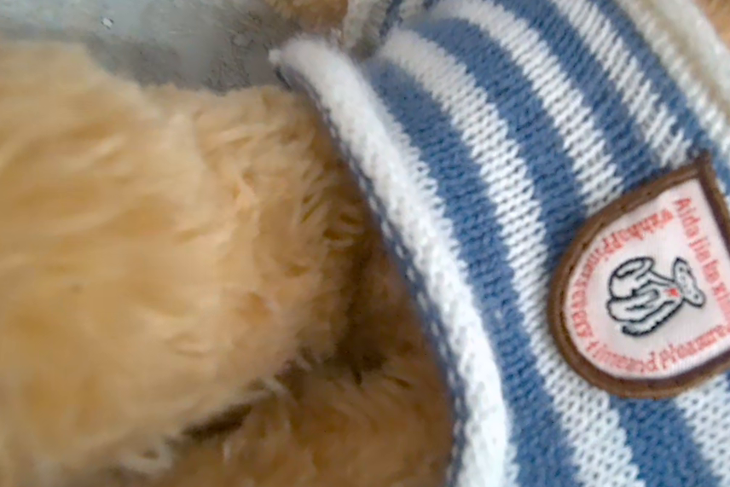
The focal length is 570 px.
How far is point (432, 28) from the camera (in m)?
0.107
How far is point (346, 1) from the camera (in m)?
0.149
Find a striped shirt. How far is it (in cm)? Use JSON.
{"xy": [530, 79], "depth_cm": 9.8}
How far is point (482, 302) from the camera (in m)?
0.087
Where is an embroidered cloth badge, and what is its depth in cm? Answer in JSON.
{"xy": [660, 314], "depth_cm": 9.2}
